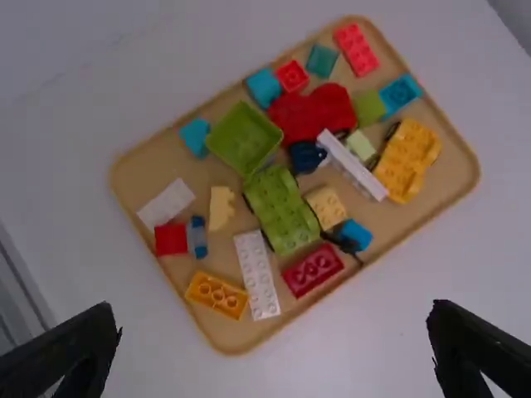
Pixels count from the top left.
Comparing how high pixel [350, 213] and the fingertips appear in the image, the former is higher.
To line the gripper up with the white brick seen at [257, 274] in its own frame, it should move 2 cm left and 16 cm down.
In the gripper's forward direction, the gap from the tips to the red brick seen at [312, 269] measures 22 cm.
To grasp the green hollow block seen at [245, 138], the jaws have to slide left.
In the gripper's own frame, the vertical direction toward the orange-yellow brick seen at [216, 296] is down.
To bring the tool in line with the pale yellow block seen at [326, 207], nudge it right.
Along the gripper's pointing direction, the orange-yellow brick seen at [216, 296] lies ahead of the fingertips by 20 cm.
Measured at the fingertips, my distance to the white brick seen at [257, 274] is 27 cm.
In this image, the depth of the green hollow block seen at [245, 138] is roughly 36 cm.
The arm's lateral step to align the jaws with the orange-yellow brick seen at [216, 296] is 6 cm left.
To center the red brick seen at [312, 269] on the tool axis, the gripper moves 4 cm right and 15 cm down.
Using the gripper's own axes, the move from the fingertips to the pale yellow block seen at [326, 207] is 6 cm right, 9 cm down and 25 cm forward.
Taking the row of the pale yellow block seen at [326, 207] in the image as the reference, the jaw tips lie below it.
